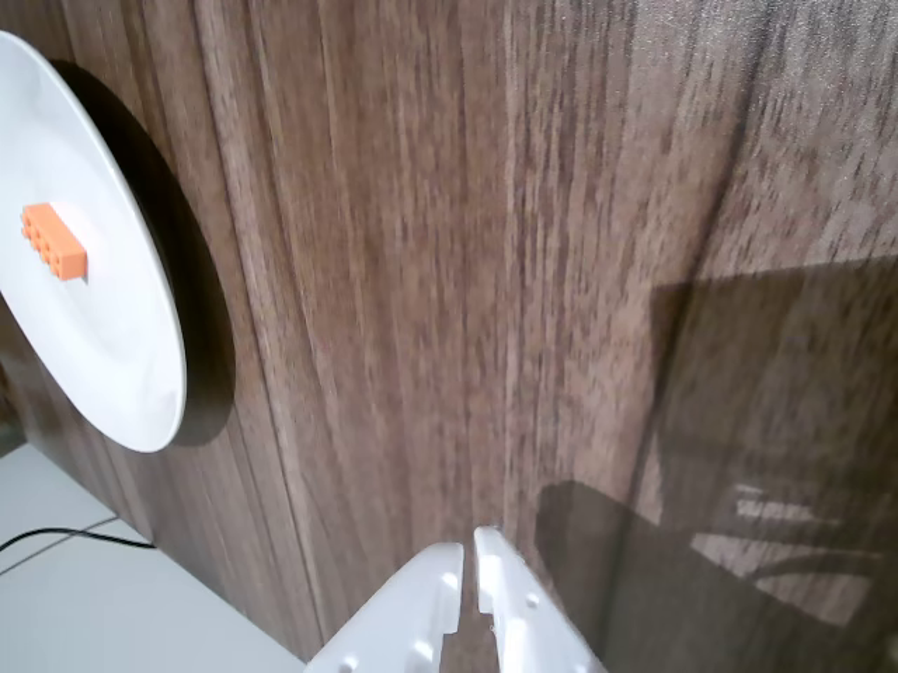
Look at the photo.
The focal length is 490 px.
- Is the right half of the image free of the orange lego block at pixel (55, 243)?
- yes
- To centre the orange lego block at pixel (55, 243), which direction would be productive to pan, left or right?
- left
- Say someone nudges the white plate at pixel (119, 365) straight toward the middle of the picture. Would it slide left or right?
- right
